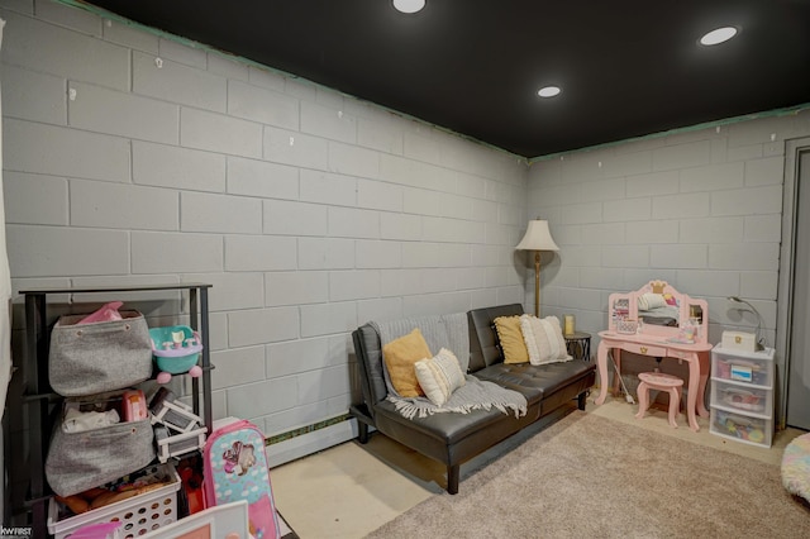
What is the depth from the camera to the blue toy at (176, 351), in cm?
167.4
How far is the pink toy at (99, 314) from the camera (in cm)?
155.0
